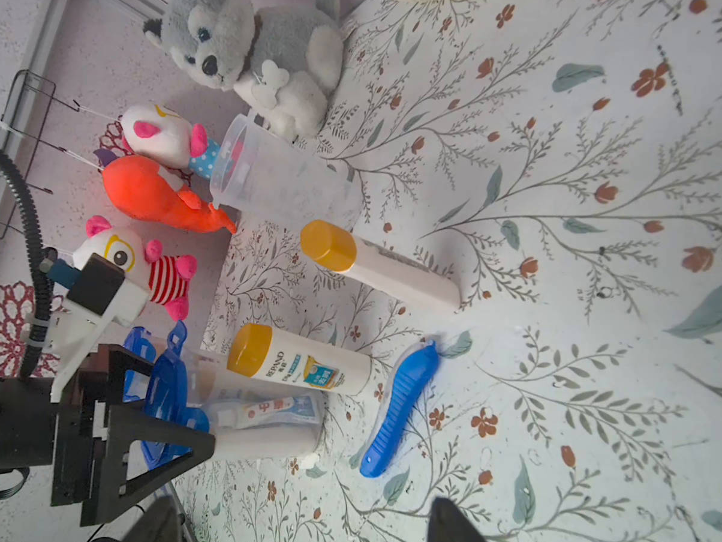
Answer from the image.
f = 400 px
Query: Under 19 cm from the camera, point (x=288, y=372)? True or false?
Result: False
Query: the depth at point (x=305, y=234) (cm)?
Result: Around 25.1 cm
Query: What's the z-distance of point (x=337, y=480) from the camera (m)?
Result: Around 0.338 m
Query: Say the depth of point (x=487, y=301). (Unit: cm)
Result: Around 28.6 cm
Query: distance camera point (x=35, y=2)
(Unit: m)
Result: Around 0.602 m
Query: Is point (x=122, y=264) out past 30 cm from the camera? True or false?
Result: True
